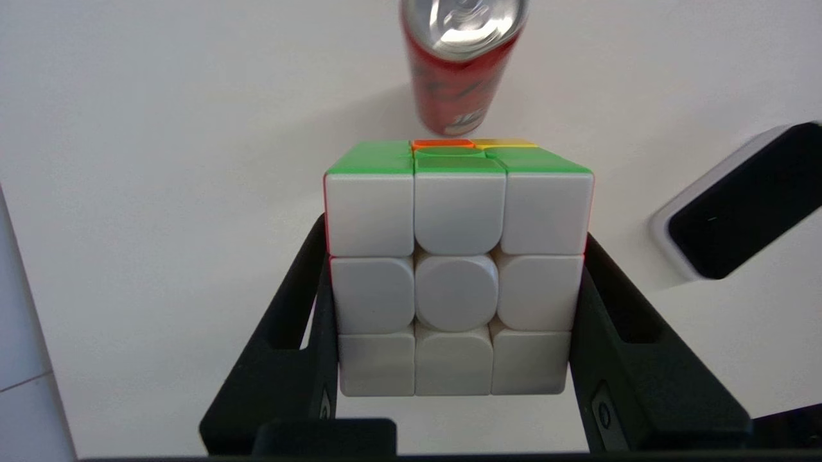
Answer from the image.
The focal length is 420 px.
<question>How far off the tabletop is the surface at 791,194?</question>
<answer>About 3.1 centimeters.</answer>
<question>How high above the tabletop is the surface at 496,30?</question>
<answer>About 14.8 centimeters.</answer>
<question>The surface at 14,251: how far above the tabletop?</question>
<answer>About 0.0 centimeters.</answer>
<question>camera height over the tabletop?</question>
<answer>About 33.2 centimeters.</answer>
